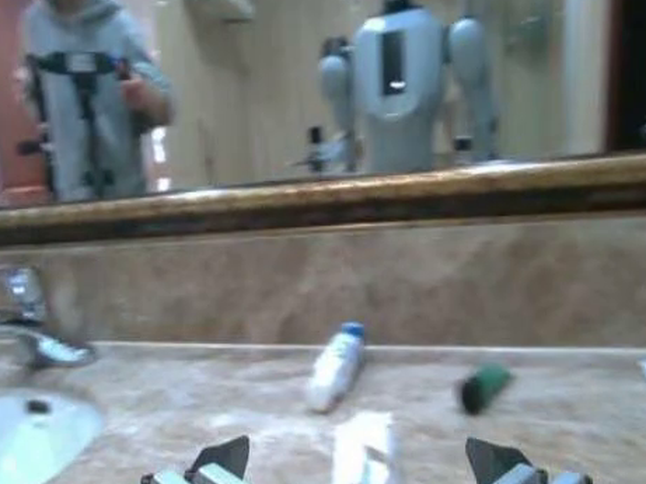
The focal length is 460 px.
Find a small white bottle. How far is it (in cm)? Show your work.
Pixel: (338, 364)
Opposite edges: (318, 358), (355, 376)
Size in pixels = √((355 - 318)² + (376 - 358)²) = 41 px
True size ≈ 5.0 cm
Depth = focal length × true size / size in pixels = 460 × 5.0 / 41 = 56.1 cm
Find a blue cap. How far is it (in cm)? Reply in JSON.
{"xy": [353, 328], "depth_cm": 59.4}
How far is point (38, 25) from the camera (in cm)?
158.5
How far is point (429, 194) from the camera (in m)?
0.582
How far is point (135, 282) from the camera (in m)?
0.732
